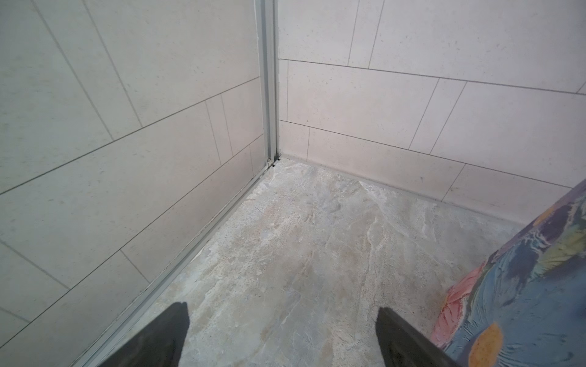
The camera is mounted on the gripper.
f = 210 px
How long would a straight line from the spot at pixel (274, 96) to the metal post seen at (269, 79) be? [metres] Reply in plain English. Between the spot at pixel (274, 96) and the metal post seen at (269, 79), the distance is 0.035 metres.
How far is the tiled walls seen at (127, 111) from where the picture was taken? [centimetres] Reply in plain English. Seen from the camera, the tiled walls seen at (127, 111) lies at a depth of 24.6 centimetres.
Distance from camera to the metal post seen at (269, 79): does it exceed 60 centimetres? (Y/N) N
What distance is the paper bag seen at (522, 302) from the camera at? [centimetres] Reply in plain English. The camera is separated from the paper bag seen at (522, 302) by 13.8 centimetres.
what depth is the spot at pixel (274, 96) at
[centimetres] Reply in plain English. The estimated depth of the spot at pixel (274, 96) from the camera is 46.5 centimetres.
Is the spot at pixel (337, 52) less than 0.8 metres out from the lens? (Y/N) Y
